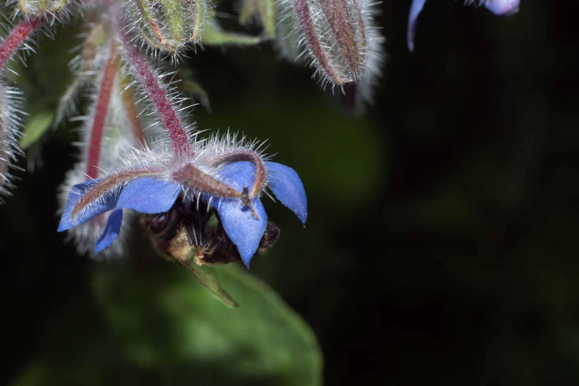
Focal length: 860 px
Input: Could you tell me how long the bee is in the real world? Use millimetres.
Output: I'd put the bee at 13 millimeters.
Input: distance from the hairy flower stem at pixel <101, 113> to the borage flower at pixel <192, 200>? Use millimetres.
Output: roughly 22 millimeters
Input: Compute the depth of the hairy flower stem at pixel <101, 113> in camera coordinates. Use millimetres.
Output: Maybe 100 millimeters.
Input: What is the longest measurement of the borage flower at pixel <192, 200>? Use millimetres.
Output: It measures roughly 23 millimeters.
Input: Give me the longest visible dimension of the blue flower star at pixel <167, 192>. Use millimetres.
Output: I'd put the blue flower star at pixel <167, 192> at 23 millimeters.
